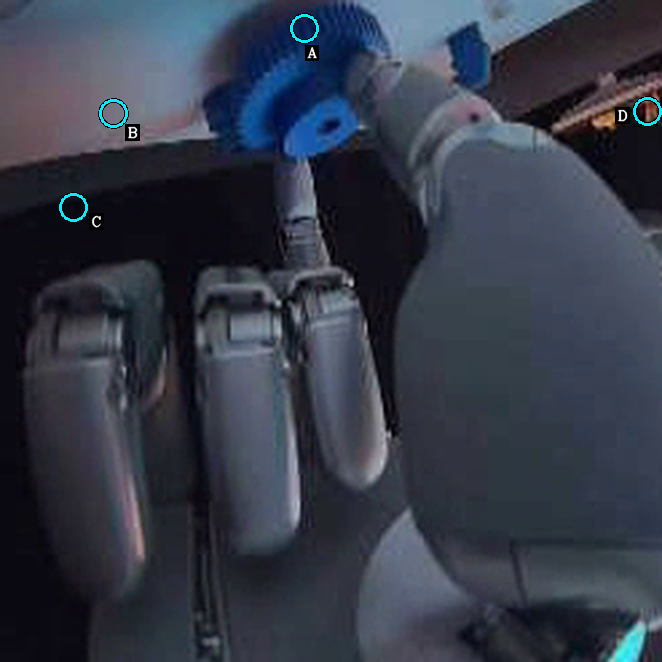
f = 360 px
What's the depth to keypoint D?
Close to 41.3 in.
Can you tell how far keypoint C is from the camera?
Approximately 6.9 in.
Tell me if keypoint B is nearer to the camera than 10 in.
Yes
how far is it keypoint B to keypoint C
Straight line: 3.5 in.
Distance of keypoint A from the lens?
The camera is 3.7 in from keypoint A.
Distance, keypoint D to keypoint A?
Best guess: 71.9 in.
